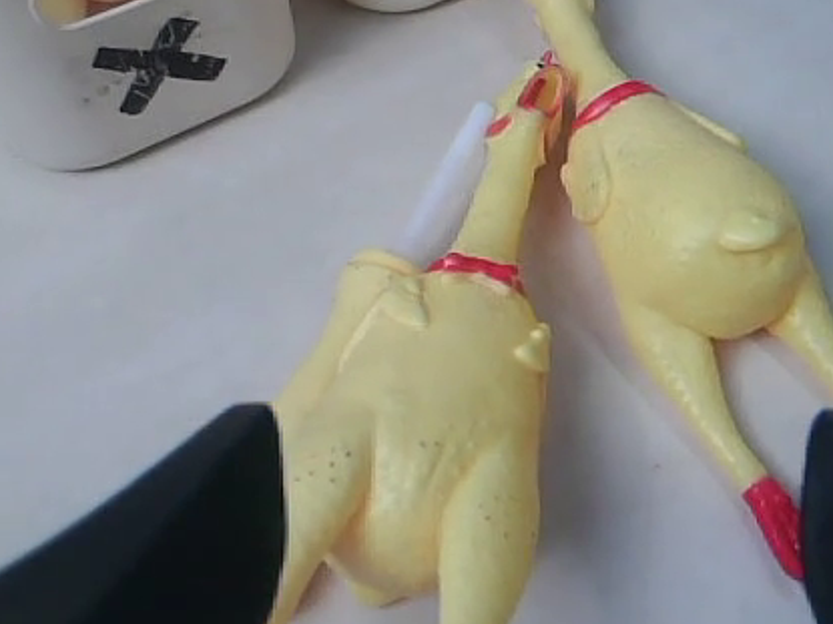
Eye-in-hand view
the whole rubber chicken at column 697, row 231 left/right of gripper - Right.
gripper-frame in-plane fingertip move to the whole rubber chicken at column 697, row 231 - Right 6.2 cm, down 7.3 cm.
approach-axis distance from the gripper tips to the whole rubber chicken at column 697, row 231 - 26.4 cm.
